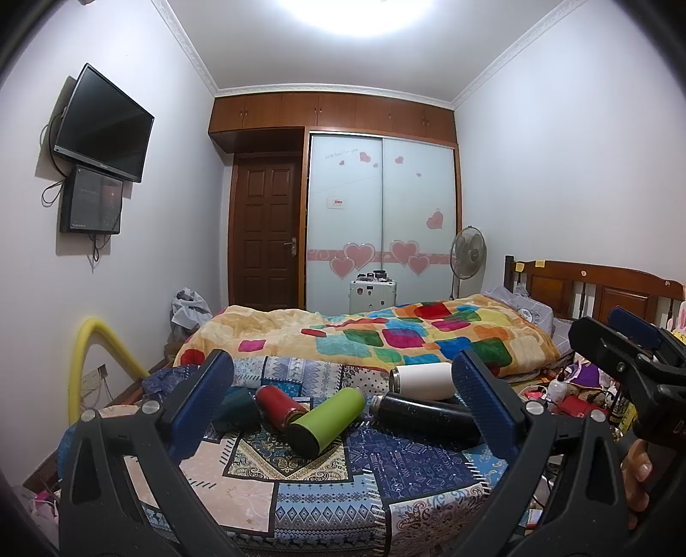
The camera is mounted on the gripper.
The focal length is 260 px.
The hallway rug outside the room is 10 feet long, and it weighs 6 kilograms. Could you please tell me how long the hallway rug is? The hallway rug is 10 feet long.
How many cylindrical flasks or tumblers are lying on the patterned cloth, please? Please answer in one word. Five
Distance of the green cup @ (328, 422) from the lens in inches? In this image, the depth of the green cup @ (328, 422) is roughly 14.6 in.
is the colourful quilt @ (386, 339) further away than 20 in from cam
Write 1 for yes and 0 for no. 1
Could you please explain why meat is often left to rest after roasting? Resting lets the juices settle back through the meat so that it stays moist when it is cut.
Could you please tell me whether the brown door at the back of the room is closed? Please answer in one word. Yes
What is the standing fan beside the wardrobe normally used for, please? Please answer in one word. Cooling
